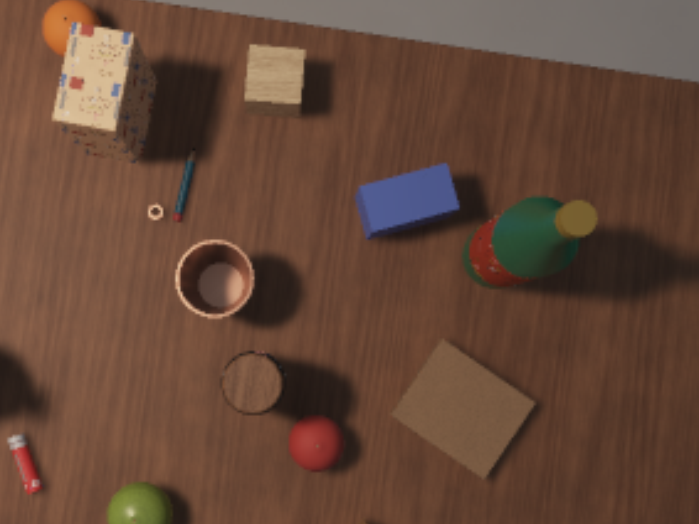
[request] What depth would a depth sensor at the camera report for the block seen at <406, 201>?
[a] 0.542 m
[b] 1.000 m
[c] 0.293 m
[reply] [b]
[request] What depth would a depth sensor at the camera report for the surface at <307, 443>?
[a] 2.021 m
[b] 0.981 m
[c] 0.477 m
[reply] [b]
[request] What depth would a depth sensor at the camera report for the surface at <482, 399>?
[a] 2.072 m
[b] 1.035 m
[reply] [b]
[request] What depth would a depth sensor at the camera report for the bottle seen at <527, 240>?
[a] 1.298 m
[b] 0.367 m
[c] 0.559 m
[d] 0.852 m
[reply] [d]
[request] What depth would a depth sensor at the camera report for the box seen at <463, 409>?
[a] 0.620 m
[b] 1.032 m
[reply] [b]
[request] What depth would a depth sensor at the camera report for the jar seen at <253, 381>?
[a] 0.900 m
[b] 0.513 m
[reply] [a]
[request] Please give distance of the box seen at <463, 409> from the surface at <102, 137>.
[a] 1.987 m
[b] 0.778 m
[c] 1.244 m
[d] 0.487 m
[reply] [d]
